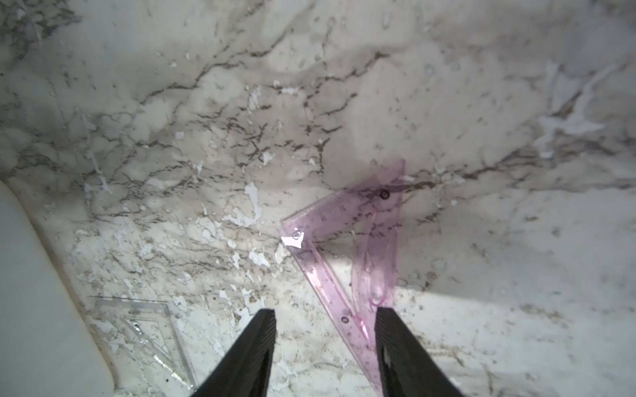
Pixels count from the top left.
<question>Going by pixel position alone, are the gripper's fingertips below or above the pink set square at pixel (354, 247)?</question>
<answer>Below.</answer>
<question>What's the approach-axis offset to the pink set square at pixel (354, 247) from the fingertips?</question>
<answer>25 mm.</answer>
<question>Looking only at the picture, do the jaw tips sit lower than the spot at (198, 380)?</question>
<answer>No.</answer>
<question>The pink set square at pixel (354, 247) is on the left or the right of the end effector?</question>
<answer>Right.</answer>
